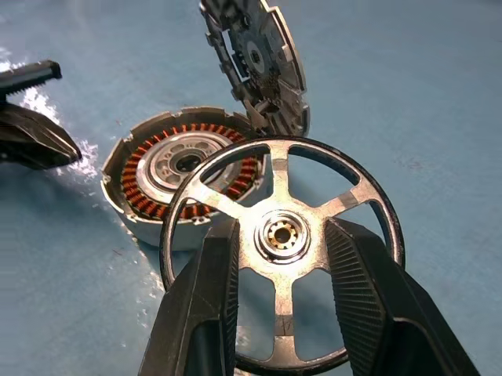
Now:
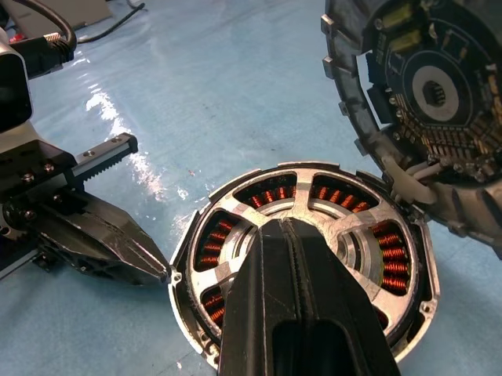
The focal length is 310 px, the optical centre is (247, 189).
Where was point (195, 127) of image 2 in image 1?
[120, 86]
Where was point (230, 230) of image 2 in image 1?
[145, 152]
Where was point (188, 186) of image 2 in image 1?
[115, 132]
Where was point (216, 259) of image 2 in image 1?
[134, 170]
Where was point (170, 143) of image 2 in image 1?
[98, 99]
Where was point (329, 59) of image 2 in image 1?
[209, 33]
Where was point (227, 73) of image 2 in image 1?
[150, 40]
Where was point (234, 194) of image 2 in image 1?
[149, 129]
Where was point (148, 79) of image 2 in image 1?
[73, 42]
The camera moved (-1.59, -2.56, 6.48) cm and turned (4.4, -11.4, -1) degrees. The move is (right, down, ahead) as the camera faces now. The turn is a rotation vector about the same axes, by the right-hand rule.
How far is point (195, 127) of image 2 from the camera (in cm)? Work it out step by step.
Same point in image 1: (120, 86)
Lens distortion: small
With the camera's turn undone = (120, 86) rotated by (-4.4, 11.4, 1) degrees = (191, 115)
Parallax in y = 115 − 127 = -12 px
Pixels from centre = 115 − 189 = -74 px
Depth = (focal length × move down − pixels from centre × move ahead) / parallax = (310 × (-2.56) − (-74) × 6.48) / (-12) = (-793.6 − (-479.52)) / (-12) = -314.08 / (-12) = 26.2 cm
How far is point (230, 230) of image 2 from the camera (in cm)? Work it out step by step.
Same point in image 1: (145, 152)
Lens distortion: small
With the camera's turn undone = (145, 152) rotated by (-4.4, 11.4, 1) degrees = (211, 176)
Parallax in y = 176 − 230 = -54 px
Pixels from centre = 176 − 189 = -13 px
Depth = (focal length × move down − pixels from centre × move ahead) / parallax = (310 × (-2.56) − (-13) × 6.48) / (-54) = (-793.6 − (-84.24)) / (-54) = -709.36 / (-54) = 13.1 cm
